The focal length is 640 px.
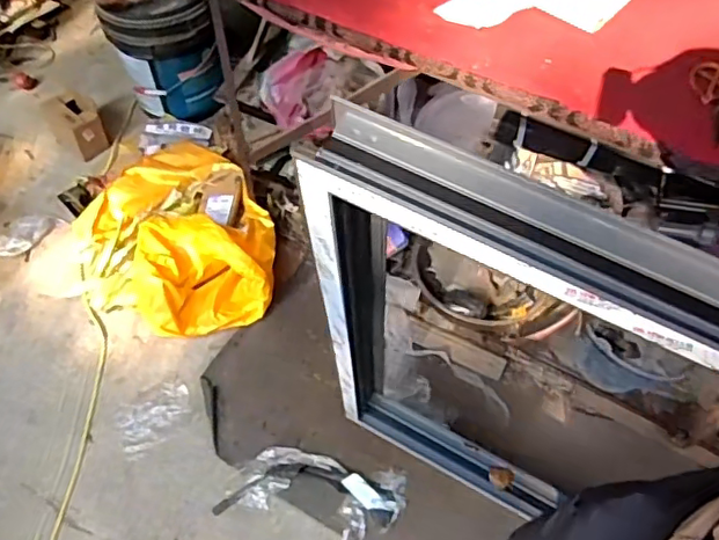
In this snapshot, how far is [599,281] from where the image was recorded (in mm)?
520

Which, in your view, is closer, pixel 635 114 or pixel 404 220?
pixel 404 220

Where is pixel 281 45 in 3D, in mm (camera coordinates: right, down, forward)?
(-275, -794, 2286)

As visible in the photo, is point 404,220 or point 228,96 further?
point 228,96

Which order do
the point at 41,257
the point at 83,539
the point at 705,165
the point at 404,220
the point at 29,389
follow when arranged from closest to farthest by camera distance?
the point at 404,220 → the point at 705,165 → the point at 83,539 → the point at 29,389 → the point at 41,257

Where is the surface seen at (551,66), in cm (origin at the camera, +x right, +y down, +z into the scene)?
(34.4, -36.3, 115.3)

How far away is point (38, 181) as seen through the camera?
216.2 cm

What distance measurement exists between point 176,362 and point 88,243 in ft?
1.610

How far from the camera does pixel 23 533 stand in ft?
4.940

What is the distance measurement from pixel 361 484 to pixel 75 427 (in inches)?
29.54

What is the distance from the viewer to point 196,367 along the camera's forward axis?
1721 millimetres

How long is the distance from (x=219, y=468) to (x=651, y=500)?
43.63 inches

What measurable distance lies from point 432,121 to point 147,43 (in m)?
0.928

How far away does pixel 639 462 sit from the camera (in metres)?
1.601

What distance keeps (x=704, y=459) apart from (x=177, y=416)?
1.306 m

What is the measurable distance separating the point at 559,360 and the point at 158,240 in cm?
112.1

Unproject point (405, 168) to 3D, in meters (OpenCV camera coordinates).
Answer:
(0.041, -0.091, 0.578)

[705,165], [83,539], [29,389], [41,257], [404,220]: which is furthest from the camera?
[41,257]

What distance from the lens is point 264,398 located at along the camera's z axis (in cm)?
168.0

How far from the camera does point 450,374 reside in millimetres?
1717

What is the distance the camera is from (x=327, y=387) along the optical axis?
5.575 ft

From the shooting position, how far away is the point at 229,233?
5.797ft

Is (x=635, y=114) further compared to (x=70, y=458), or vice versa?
(x=70, y=458)
